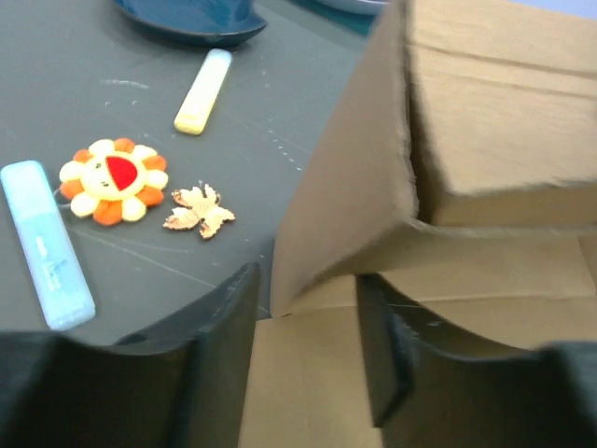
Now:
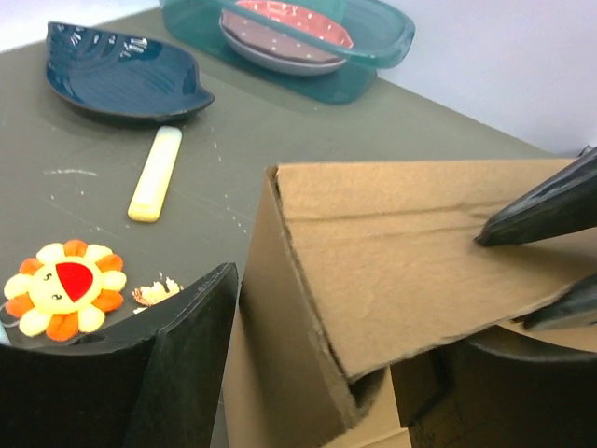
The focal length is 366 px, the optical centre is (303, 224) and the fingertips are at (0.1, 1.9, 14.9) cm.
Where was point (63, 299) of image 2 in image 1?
[110, 187]
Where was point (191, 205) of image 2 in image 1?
[235, 125]
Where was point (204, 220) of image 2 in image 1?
[246, 139]
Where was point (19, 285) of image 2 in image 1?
[72, 170]
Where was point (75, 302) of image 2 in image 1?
[120, 191]
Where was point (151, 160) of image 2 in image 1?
[200, 77]
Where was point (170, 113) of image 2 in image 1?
[221, 33]
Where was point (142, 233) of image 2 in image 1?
[186, 144]
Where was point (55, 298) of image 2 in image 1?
[103, 185]
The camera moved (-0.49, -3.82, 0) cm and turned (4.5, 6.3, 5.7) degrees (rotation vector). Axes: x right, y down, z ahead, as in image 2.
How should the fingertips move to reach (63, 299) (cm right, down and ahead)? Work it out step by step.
In image 1: (110, 187)
Lens distortion: small
Corrected for the turn = (110, 187) rotated by (-4.5, -6.3, -5.7) degrees = (54, 237)
Shift in y = 237 - 299 = -62 px
Pixels from centre = 237 - 224 = 13 px
Depth = (focal length · move down - pixels from centre · move ahead) / shift = (366 · (-3.82) - 13 · 0) / (-62) = (-1398.12 - 0) / (-62) = -1398.12 / (-62) = 22.6 cm
Right of the camera ≈ -15.0 cm
Down from the camera ≈ 4.7 cm
Offset = (right, down, depth) - fingertips = (-15.0, 4.7, 22.6) - (0.1, 1.9, 14.9) = (-15.1, 2.8, 7.7) cm
If I closed now, would that point be between the fingertips? no
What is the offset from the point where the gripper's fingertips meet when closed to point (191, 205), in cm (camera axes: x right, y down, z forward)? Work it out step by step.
In image 1: (235, 125)
Lens distortion: small
Corrected for the turn = (235, 125) rotated by (-4.5, -6.3, -5.7) degrees = (186, 162)
Shift in y = 162 - 205 = -43 px
Pixels from centre = 162 - 224 = -62 px
Depth = (focal length · move down - pixels from centre · move ahead) / shift = (366 · (-3.82) - (-62) · 0) / (-43) = (-1398.12 - 0) / (-43) = -1398.12 / (-43) = 32.5 cm
Right of the camera = (x - centre x) · depth / focal length = (191 - 303) · 32.5 / 366 = -9.9 cm
Down from the camera = (y - centre y) · depth / focal length = (205 - 224) · 32.5 / 366 = -1.7 cm
Offset = (right, down, depth) - fingertips = (-9.9, -1.7, 32.5) - (0.1, 1.9, 14.9) = (-10.0, -3.6, 17.6) cm
If I closed now, would that point be between the fingertips? no
